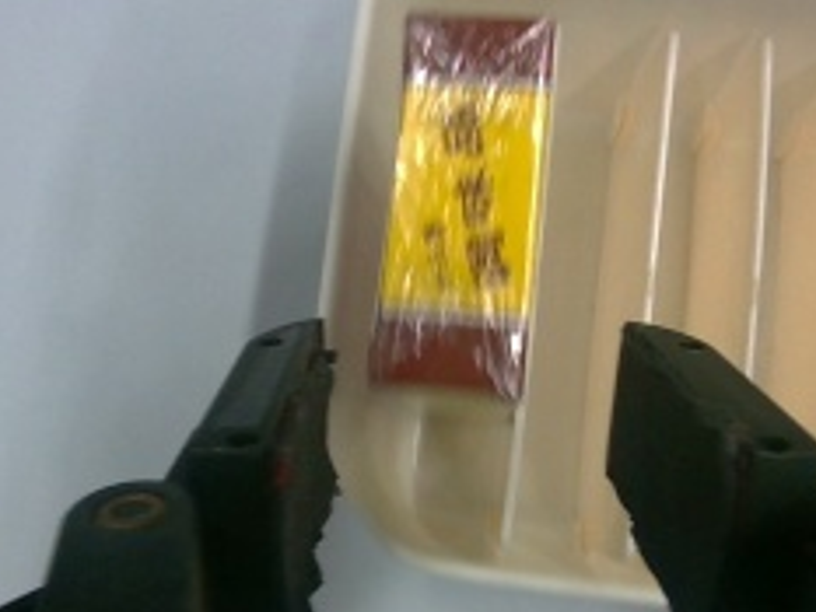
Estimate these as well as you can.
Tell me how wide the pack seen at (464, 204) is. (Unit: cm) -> 2.2 cm
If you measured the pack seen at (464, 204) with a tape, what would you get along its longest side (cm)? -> 5.9 cm
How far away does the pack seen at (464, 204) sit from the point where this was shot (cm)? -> 11.7 cm
